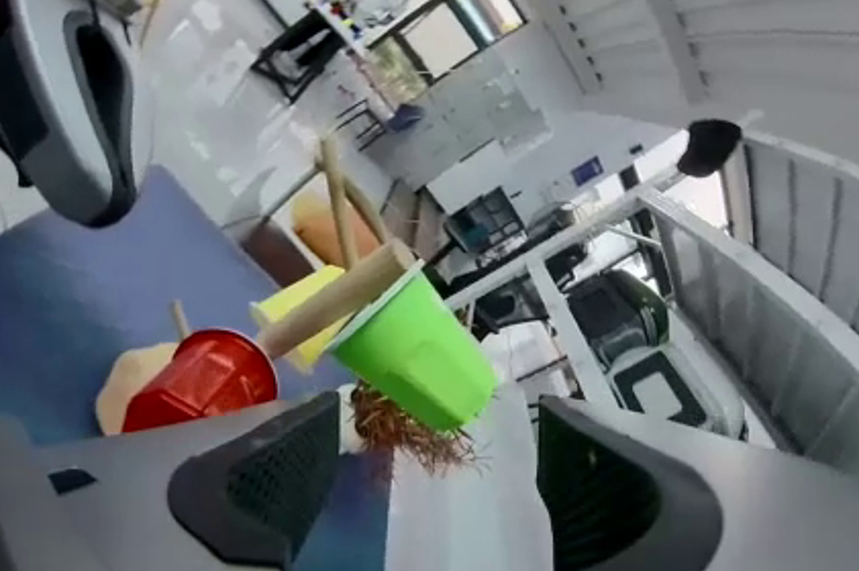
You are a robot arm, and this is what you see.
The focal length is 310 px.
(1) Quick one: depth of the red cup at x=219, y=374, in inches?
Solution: 5.2 in
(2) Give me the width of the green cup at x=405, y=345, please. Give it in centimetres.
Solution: 5.1 cm
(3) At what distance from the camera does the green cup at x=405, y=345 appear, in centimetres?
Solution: 13.5 cm
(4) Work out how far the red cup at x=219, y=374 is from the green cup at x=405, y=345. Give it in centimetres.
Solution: 9.8 cm
